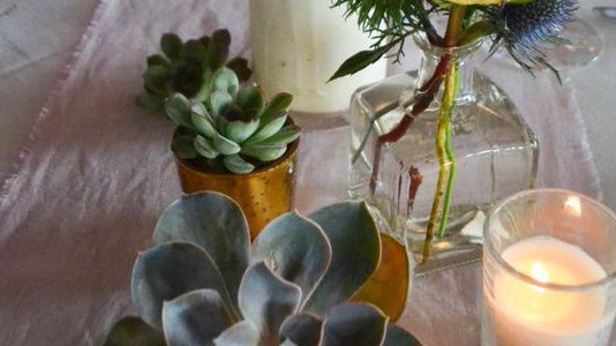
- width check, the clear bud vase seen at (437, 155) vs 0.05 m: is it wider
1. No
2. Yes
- 2
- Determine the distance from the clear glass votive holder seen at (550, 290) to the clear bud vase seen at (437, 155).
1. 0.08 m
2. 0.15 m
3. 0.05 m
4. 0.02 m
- 1
